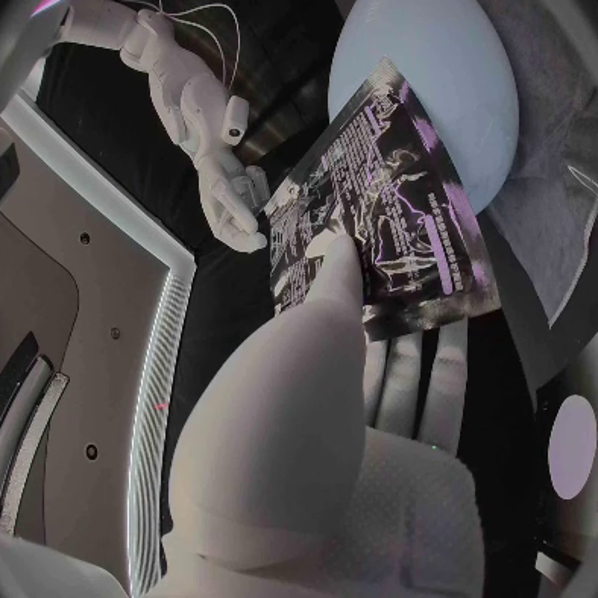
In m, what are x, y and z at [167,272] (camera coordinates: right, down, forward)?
(-0.937, -0.163, 1.297)

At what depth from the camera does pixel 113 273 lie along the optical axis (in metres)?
0.978

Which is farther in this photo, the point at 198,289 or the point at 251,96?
the point at 198,289

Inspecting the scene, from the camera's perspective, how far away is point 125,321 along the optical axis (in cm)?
99.4

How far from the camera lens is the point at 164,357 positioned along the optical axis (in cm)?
113.7

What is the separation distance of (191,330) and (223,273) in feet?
1.164

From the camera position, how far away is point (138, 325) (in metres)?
1.061

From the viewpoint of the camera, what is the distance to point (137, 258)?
1.126 m

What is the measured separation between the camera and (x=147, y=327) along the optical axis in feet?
3.636

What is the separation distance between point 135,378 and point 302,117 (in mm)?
1525

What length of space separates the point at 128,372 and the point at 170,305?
0.459 meters

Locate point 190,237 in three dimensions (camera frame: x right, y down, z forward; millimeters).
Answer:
(-816, -380, 1410)

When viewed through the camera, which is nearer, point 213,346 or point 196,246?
point 213,346

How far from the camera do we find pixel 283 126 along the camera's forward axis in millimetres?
981

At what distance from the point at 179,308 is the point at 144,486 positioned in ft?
3.148

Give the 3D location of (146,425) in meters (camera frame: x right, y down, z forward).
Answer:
(-0.913, 0.593, 0.932)

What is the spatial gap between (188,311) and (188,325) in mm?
96

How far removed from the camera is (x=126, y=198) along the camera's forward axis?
1105 millimetres

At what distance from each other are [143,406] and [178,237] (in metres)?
0.994

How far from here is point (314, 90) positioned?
2.731ft
